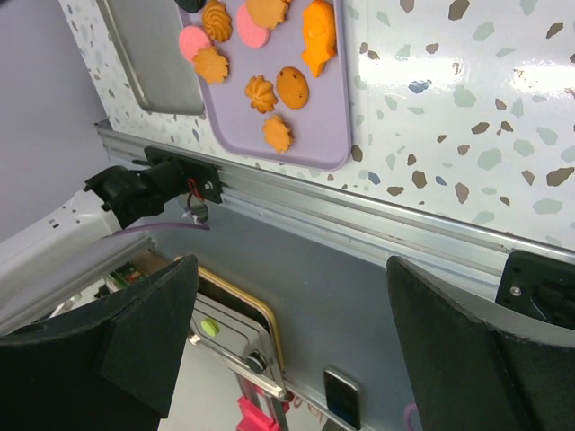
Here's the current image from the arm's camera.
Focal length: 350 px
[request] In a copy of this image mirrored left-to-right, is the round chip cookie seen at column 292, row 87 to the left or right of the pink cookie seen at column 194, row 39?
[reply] left
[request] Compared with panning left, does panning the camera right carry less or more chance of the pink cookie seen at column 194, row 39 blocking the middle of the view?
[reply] less
